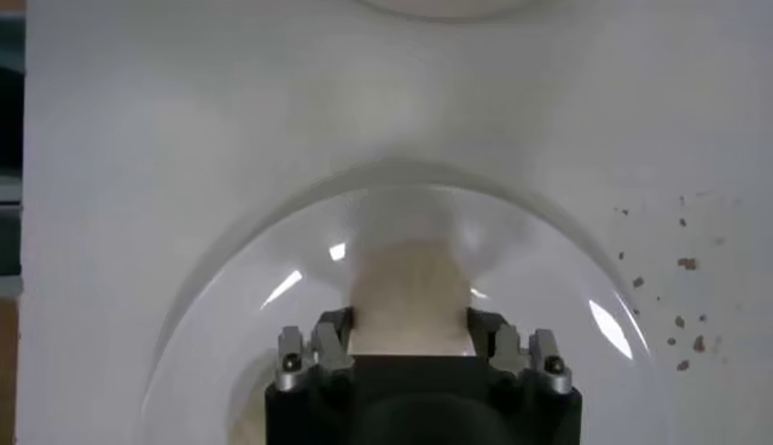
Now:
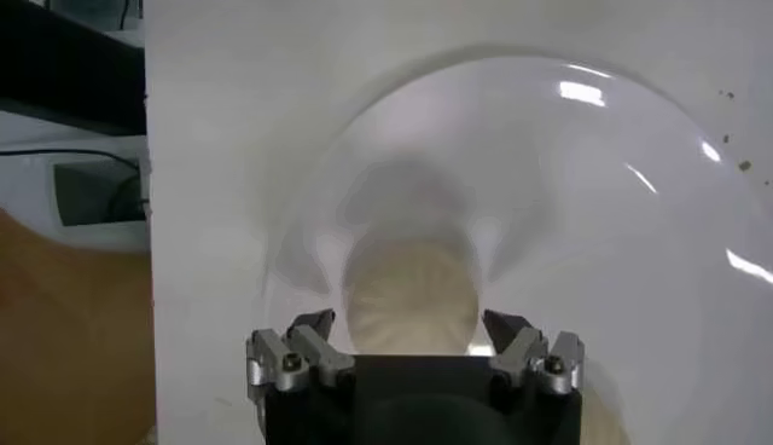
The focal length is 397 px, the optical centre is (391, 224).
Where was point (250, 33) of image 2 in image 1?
[145, 143]
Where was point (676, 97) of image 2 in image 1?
[573, 215]
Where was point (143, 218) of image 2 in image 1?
hidden
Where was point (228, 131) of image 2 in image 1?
[117, 246]
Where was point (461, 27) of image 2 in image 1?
[364, 142]
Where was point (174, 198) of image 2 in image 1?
[52, 319]
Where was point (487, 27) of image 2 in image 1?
[390, 142]
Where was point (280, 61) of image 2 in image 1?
[176, 173]
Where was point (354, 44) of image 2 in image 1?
[254, 157]
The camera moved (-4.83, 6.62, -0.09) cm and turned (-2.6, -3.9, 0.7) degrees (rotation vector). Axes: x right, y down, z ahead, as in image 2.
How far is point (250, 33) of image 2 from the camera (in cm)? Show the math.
In image 1: (145, 143)
Lens distortion: small
Corrected for the turn = (145, 143) rotated by (2.6, 3.9, -0.7) degrees = (178, 130)
Shift in y = 130 - 33 = 97 px
Pixels from centre = 130 - 224 = -94 px
Depth = (focal length * move down - pixels from centre * move ahead) / shift = (397 * 6.62 - (-94) * (-0.09)) / 97 = (2628.14 - 8.46) / 97 = 2619.68 / 97 = 27.0 cm
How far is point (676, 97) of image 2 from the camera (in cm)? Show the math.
In image 1: (573, 215)
Lens distortion: small
Corrected for the turn = (573, 215) rotated by (2.6, 3.9, -0.7) degrees = (607, 194)
Shift in y = 194 - 97 = 97 px
Pixels from centre = 194 - 224 = -30 px
Depth = (focal length * move down - pixels from centre * move ahead) / shift = (397 * 6.62 - (-30) * (-0.09)) / 97 = (2628.14 - 2.7) / 97 = 2625.44 / 97 = 27.1 cm
